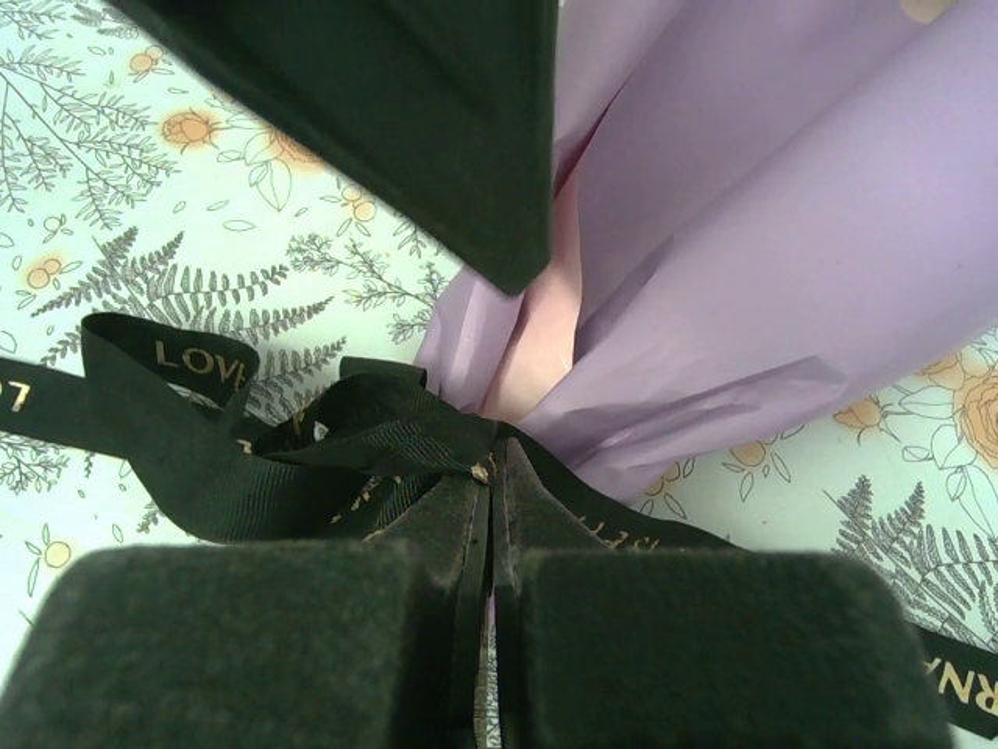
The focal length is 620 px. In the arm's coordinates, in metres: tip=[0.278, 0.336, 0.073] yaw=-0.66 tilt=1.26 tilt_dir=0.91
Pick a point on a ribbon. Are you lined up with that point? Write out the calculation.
Ribbon: at (187, 422)
Going straight down, the gripper lands at: (495, 498)
Error right in the picture ≈ -0.085 m
Error up in the picture ≈ 0.011 m
Picture right, in the arm's axes = (cos(yaw), sin(yaw)) = (cos(-0.66), sin(-0.66)) = (0.790, -0.613)
Picture up, in the arm's axes = (-sin(yaw), cos(yaw)) = (0.613, 0.790)
Move = error right × picture right + error up × picture up = -0.085 × (0.790, -0.613) + 0.011 × (0.613, 0.790) = (-0.060, 0.061) m
Goal = tip + move = (0.278, 0.336) + (-0.060, 0.061) = (0.218, 0.397) m
Distance to move = √((-0.060)² + 0.061²) = 0.086 m
Lined up (within 0.02 m)? 0.086 ≥ 0.02, so no
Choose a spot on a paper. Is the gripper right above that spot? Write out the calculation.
Paper: at (780, 266)
Going straight down, the gripper lands at: (495, 498)
Error right in the picture ≈ 0.071 m
Error up in the picture ≈ 0.045 m
Picture right, in the arm's axes = (cos(yaw), sin(yaw)) = (cos(-0.66), sin(-0.66)) = (0.790, -0.613)
Picture up, in the arm's axes = (-sin(yaw), cos(yaw)) = (0.613, 0.790)
Move = error right × picture right + error up × picture up = 0.071 × (0.790, -0.613) + 0.045 × (0.613, 0.790) = (0.084, -0.008) m
Goal = tip + move = (0.278, 0.336) + (0.084, -0.008) = (0.362, 0.328) m
Distance to move = √(0.084² + (-0.008)²) = 0.084 m
Lined up (within 0.02 m)? 0.084 ≥ 0.02, so no
